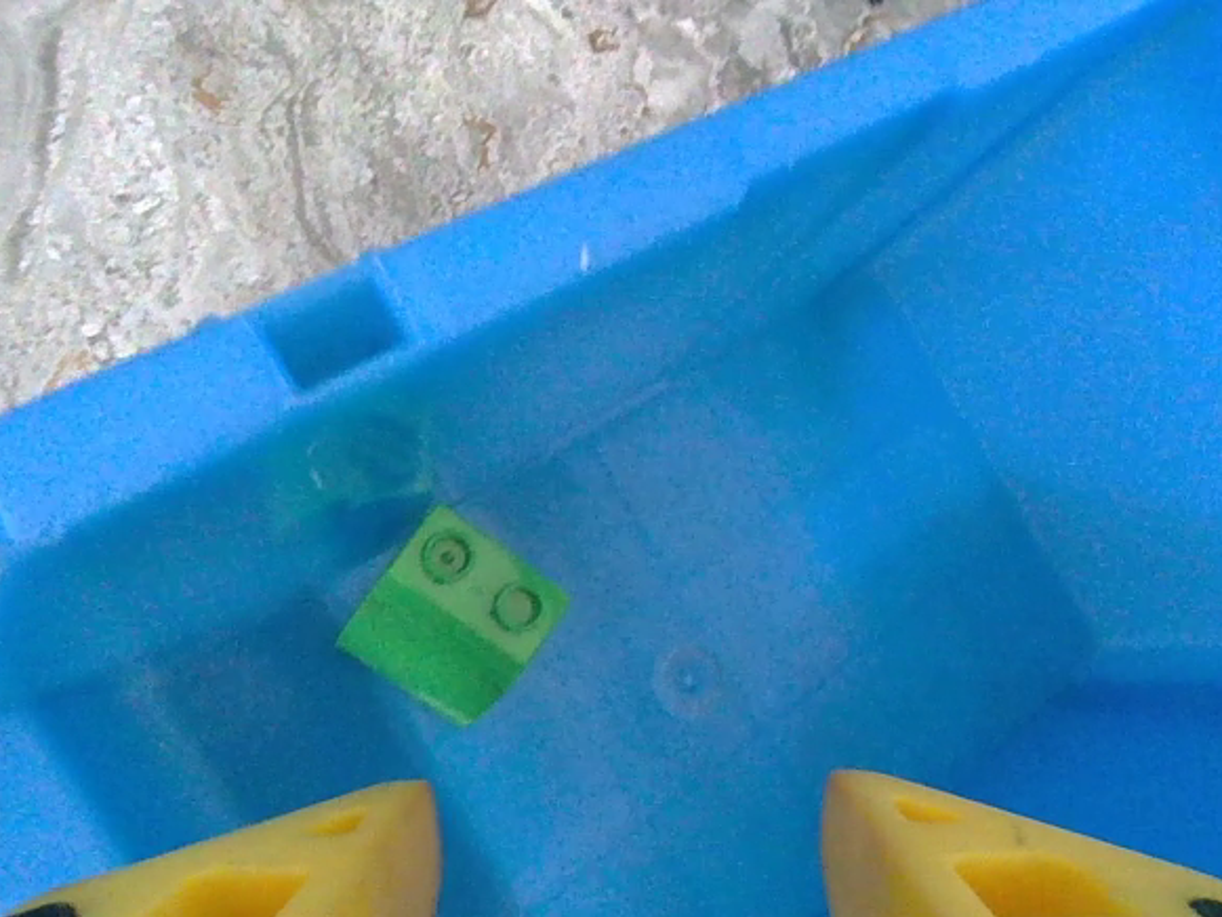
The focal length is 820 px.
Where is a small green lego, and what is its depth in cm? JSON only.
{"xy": [453, 615], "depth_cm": 15.3}
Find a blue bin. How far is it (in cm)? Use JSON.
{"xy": [139, 474], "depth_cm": 6.8}
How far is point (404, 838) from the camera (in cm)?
8.1
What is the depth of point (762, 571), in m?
0.203
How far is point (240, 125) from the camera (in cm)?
18.7
